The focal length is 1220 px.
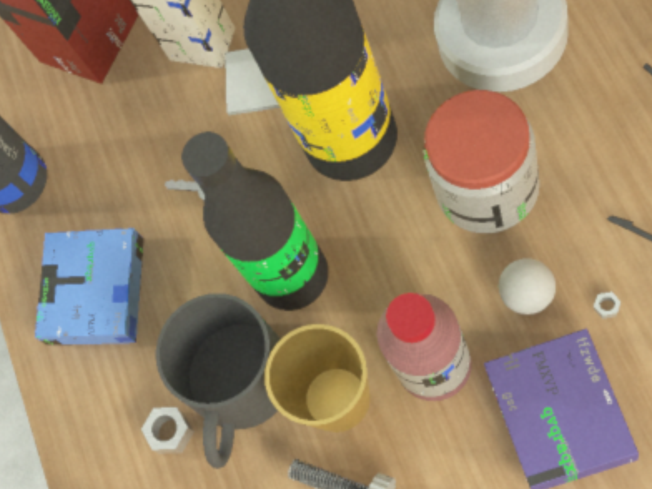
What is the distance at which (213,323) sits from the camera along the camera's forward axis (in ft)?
3.056

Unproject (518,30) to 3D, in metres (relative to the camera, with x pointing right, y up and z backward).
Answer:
(0.142, 0.159, -0.931)

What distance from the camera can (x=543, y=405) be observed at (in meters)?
0.856

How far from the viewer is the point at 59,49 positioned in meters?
1.011

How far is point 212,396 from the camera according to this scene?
0.930 m

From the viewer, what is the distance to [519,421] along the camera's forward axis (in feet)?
2.805

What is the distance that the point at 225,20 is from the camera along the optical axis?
3.346 ft

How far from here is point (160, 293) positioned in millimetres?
973

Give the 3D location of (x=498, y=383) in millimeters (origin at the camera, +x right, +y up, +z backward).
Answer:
(120, -97, -867)

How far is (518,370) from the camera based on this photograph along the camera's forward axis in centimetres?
86.8

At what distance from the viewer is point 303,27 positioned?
2.556 ft

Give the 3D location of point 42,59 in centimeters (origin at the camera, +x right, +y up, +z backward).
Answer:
(-24.9, 16.4, -106.1)
